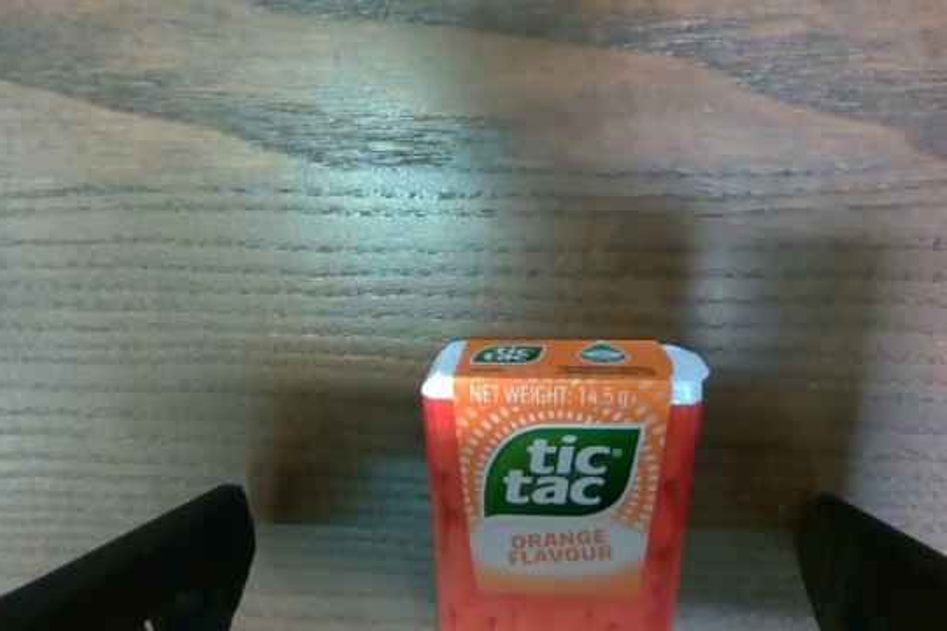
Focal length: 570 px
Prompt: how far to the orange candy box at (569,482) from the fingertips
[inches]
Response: 0.9

